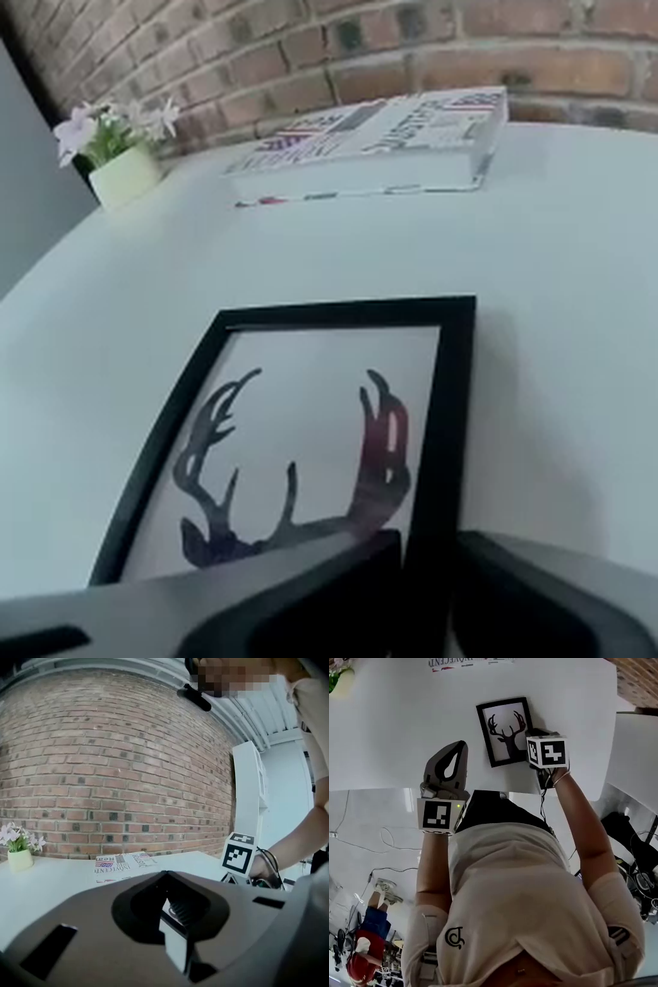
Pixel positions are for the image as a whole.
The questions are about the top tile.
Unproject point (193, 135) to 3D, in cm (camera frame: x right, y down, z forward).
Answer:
(-28.1, -37.8, 69.1)

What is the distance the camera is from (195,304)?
0.963 ft

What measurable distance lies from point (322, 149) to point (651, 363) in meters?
0.309

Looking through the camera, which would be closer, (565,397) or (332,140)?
(565,397)

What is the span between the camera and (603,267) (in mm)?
164

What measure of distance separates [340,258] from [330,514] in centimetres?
17.7

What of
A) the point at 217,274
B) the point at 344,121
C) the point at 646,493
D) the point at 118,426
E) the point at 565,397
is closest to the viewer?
the point at 646,493

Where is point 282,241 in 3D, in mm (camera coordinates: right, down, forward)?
(-40, -73, 307)

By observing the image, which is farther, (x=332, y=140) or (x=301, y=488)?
(x=332, y=140)

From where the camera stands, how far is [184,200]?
49.7 centimetres

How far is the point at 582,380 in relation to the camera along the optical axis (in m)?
0.130

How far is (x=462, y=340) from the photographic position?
159 millimetres

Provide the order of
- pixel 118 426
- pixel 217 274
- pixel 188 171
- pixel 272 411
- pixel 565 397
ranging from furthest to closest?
pixel 188 171 → pixel 217 274 → pixel 118 426 → pixel 272 411 → pixel 565 397

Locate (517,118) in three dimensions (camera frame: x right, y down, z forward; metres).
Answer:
(0.195, -0.241, 0.337)

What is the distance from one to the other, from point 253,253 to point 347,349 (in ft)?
0.555

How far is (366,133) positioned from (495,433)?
0.955ft

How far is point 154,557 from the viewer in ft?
0.485

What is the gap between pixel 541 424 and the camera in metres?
0.127

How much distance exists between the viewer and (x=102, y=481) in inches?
8.08

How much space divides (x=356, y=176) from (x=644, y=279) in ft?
0.761

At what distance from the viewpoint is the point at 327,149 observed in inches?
12.51

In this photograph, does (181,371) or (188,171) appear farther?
(188,171)

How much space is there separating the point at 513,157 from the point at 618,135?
0.118 meters
